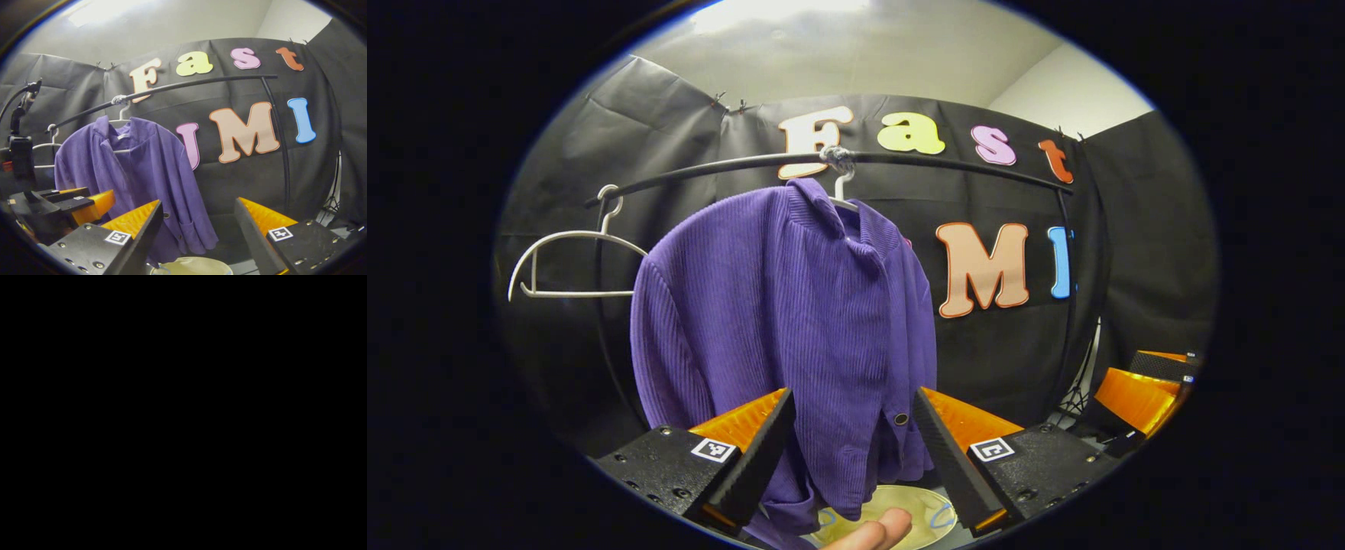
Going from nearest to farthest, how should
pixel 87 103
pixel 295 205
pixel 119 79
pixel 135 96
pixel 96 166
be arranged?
1. pixel 96 166
2. pixel 135 96
3. pixel 295 205
4. pixel 87 103
5. pixel 119 79

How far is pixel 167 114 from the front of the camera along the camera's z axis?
79.2 cm

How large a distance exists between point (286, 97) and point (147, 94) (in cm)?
73.5

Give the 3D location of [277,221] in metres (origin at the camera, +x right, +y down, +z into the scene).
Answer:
(0.073, 0.075, 0.072)

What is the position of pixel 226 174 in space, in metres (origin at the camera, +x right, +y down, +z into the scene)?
(0.221, 0.220, 0.681)

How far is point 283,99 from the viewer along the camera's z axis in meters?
0.62

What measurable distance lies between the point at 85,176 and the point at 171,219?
273mm

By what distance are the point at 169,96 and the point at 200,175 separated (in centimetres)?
54.5

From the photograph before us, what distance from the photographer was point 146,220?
9.7cm

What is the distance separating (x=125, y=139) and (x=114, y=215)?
25.2cm

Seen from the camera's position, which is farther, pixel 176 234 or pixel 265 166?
pixel 265 166

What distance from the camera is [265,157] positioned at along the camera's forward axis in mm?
629

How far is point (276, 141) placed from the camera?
1.998 feet

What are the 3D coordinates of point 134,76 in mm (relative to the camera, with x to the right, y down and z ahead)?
(-357, -495, 870)

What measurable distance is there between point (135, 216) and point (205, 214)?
35.7 cm

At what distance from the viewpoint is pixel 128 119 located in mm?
869

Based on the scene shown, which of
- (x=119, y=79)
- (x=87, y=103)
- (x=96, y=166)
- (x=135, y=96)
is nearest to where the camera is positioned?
(x=96, y=166)

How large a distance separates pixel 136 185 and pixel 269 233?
0.36m

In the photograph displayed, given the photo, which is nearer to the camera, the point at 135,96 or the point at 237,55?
the point at 135,96

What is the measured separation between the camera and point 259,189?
0.62 metres

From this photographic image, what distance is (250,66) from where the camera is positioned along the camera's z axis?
71.0cm

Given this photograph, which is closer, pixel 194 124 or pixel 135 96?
pixel 135 96

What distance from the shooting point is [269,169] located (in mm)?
614
